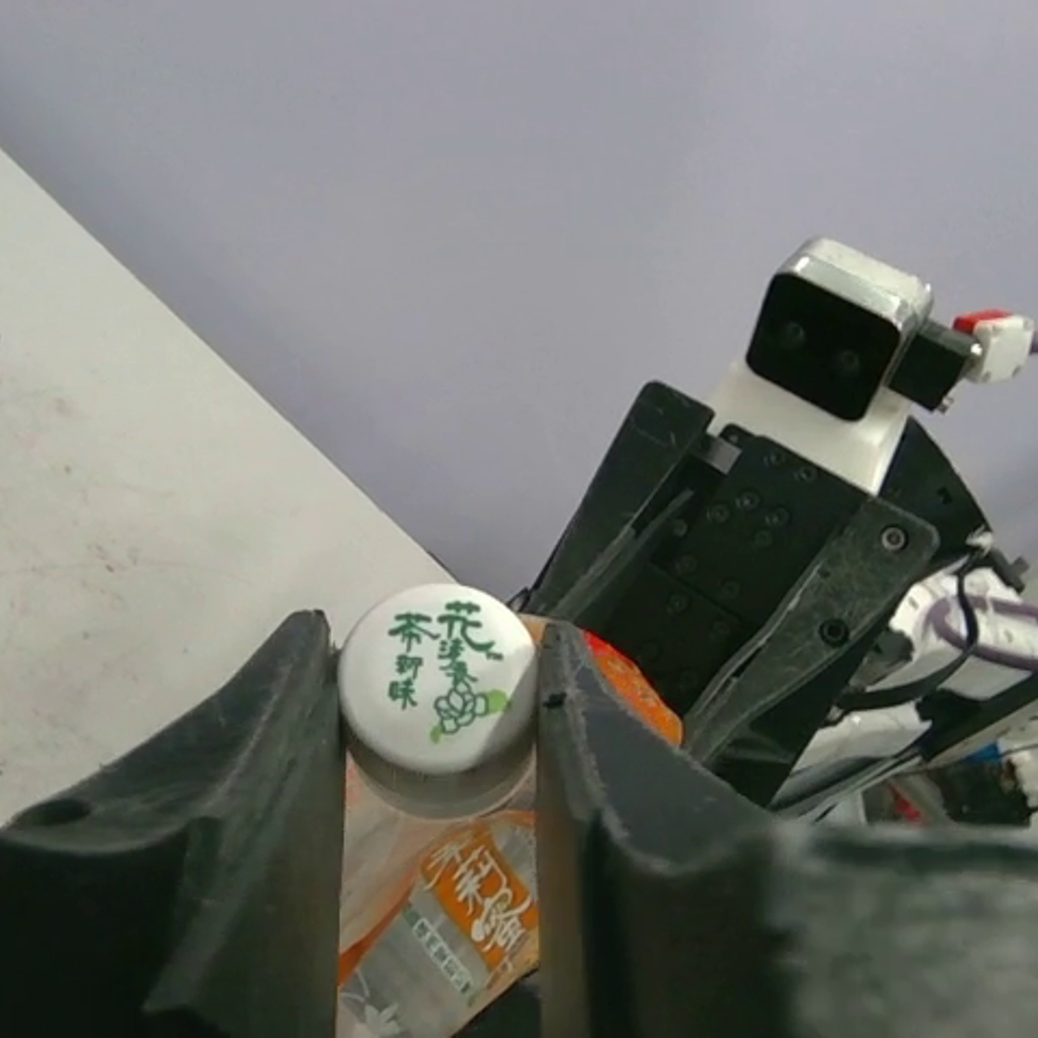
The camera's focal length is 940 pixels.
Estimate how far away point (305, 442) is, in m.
0.780
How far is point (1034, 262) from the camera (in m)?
0.703
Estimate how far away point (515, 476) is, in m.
0.820
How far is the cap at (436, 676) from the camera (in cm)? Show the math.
True size ≈ 3.1 cm
Opposite edges: (436, 584), (436, 816)
Apparent size = 816 − 584 = 232 px
Depth = focal length × true size / apparent size = 940 × 3.1 / 232 = 12.6 cm
